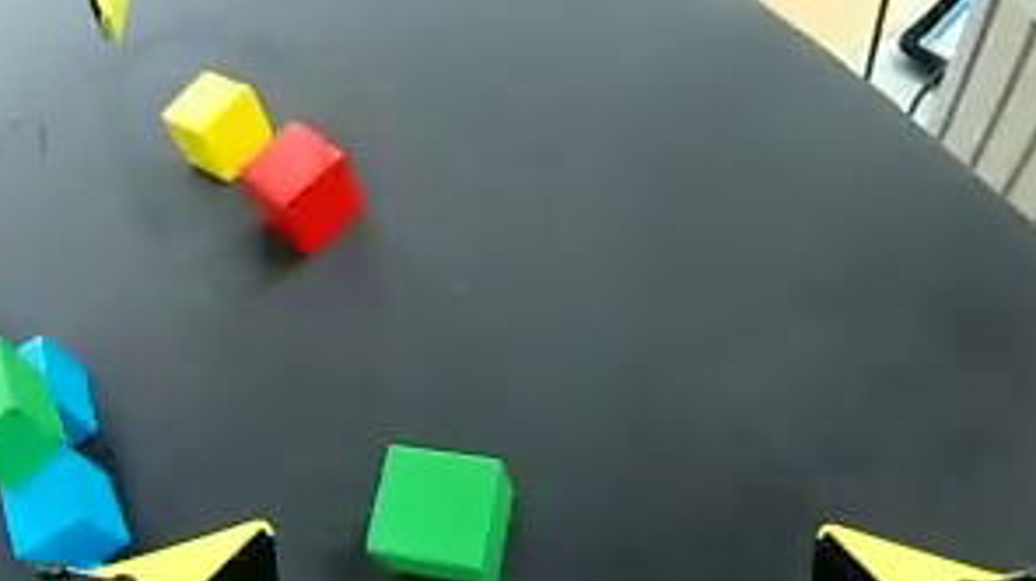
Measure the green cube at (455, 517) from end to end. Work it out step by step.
True span ≈ 3.4 cm
Edges: (375, 505), (507, 525)
Apparent span = sqrt((507 - 375)^2 + (525 - 505)^2) = 134 px
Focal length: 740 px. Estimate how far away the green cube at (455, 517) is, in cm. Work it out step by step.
Depth = focal length * true span / apparent span = 740 * 3.4 / 134 = 18.8 cm
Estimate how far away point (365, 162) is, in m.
0.290
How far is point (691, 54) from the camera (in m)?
0.309
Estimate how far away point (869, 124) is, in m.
0.279
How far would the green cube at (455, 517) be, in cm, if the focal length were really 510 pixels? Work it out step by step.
Depth = focal length * true span / apparent span = 510 * 3.4 / 134 = 12.9 cm
